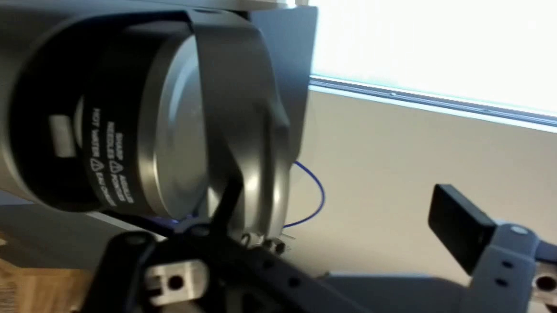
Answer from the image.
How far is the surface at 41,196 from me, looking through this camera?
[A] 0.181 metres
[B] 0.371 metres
[A]
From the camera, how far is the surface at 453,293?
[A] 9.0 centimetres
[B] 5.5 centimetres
[A]
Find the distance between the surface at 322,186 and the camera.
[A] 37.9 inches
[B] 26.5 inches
[A]
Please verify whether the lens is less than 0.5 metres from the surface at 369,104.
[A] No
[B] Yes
[A]
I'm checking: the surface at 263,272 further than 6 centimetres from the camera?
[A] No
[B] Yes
[B]
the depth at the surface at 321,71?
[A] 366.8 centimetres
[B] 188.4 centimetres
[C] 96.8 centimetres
[C]
